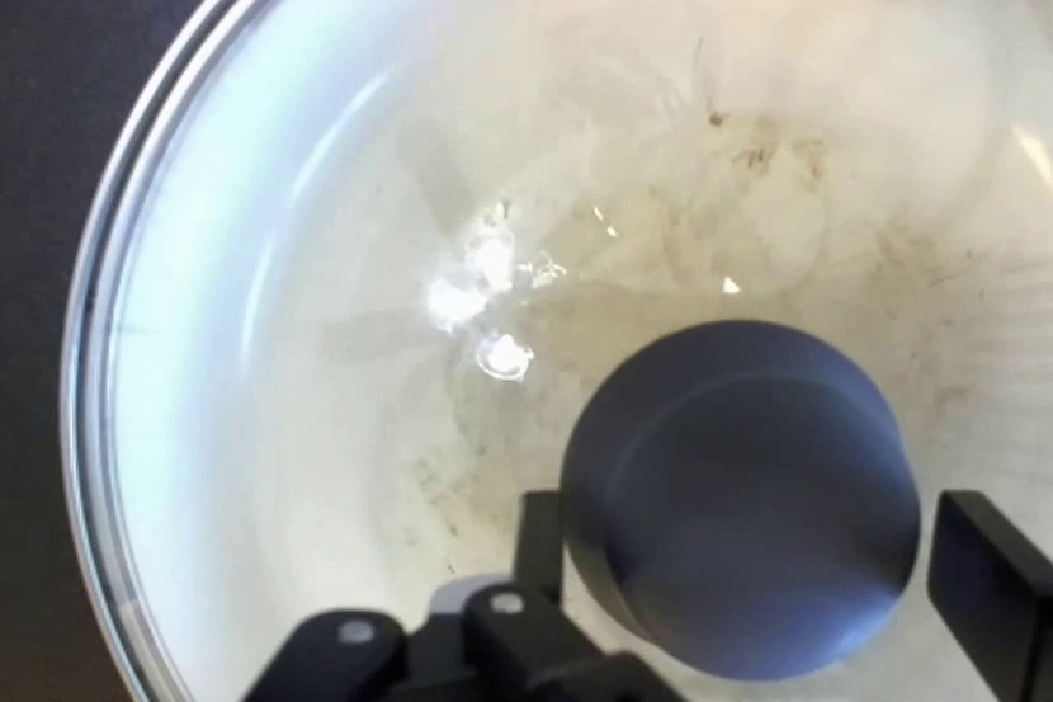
* **the knob breadth (inches):** 2.5
* **the knob range from camera (inches):** 6.3
